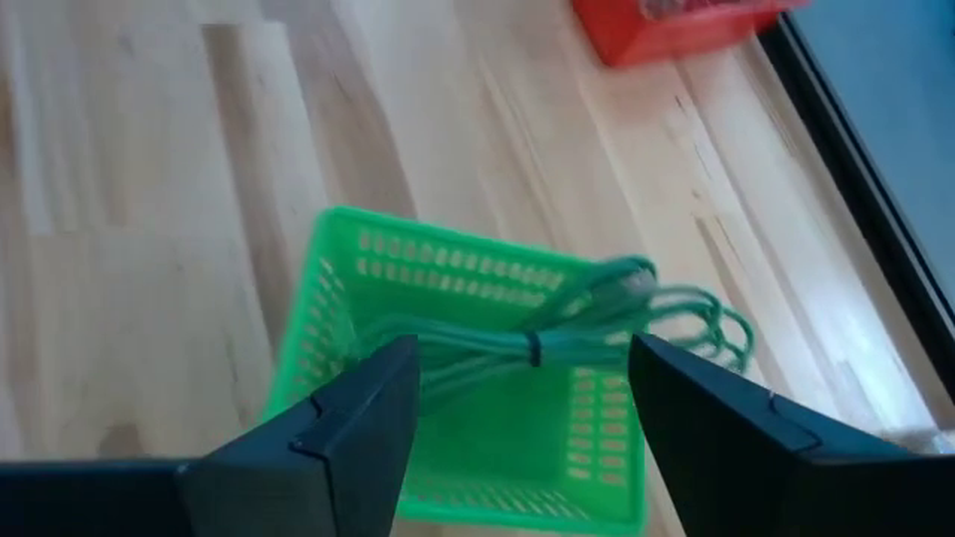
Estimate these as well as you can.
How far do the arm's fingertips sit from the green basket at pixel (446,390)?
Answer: 105 millimetres
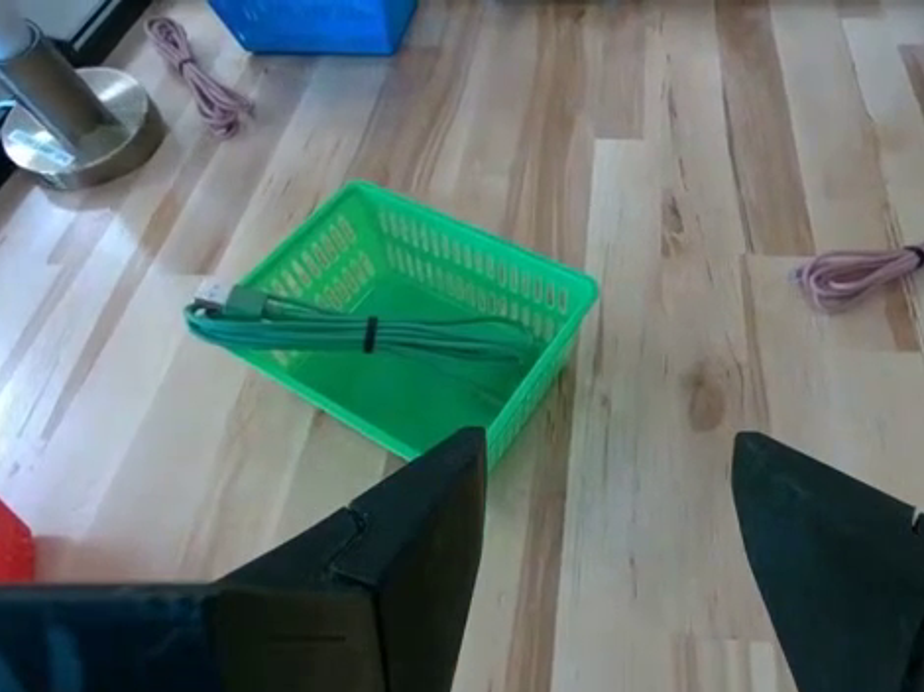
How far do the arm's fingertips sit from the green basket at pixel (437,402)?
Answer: 224 millimetres
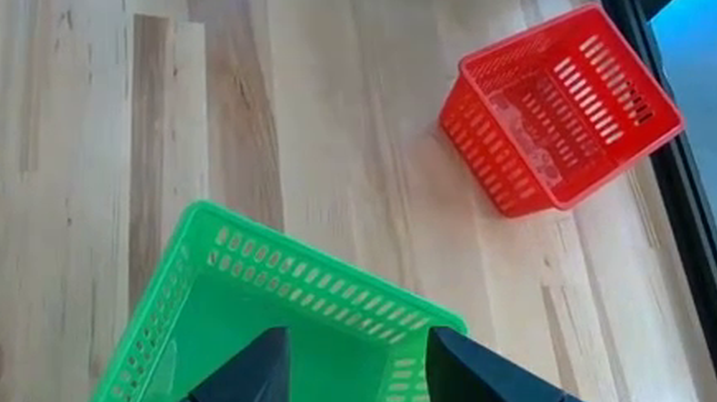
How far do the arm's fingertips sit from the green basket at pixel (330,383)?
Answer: 193 millimetres
